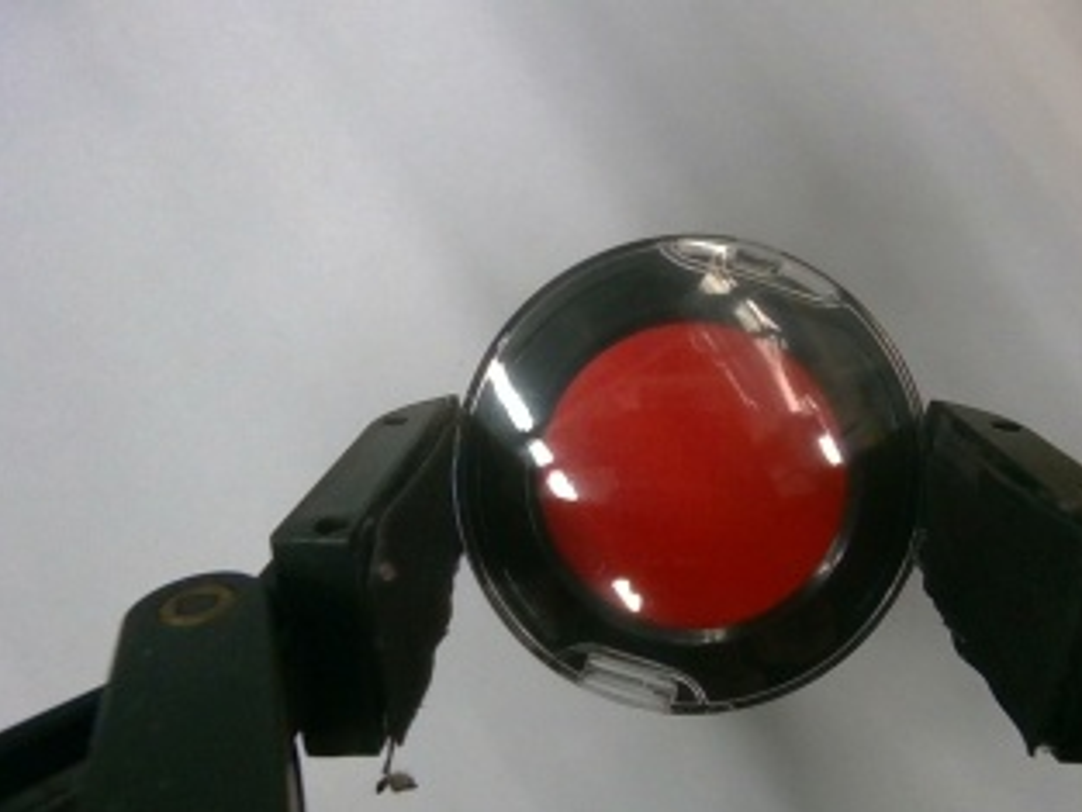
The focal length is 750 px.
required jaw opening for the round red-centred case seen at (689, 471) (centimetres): 5.3
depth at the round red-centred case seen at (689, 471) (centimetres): 8.4
